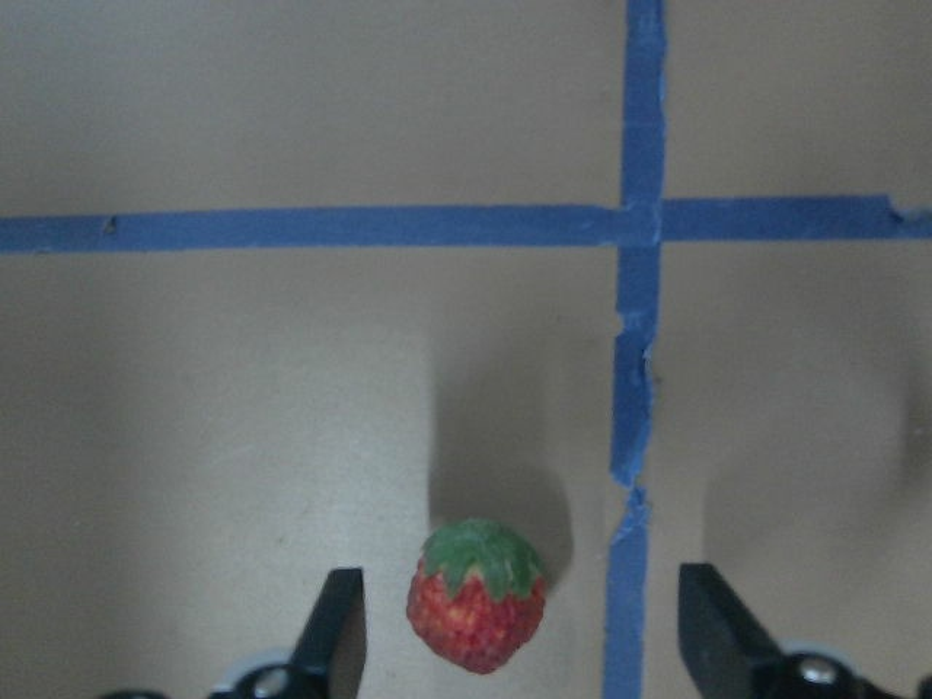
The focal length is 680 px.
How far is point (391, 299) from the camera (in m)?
0.169
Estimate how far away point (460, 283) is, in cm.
16.6
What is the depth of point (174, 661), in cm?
18.9
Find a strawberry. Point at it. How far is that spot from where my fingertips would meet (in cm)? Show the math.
Where the fingertips would meet: at (519, 595), depth ≈ 16.0 cm
Strawberry: at (476, 586), depth ≈ 14.5 cm
Ahead = object depth - fingertip depth = 14.5 - 16.0 = -1.5 cm
Right of the fingertips ≈ -1.0 cm
Down from the fingertips ≈ -0.7 cm
Total distance = √(ahead² + right² + down²) = √((-1.5)² + (-1.0)² + (-0.7)²) = 1.9 cm
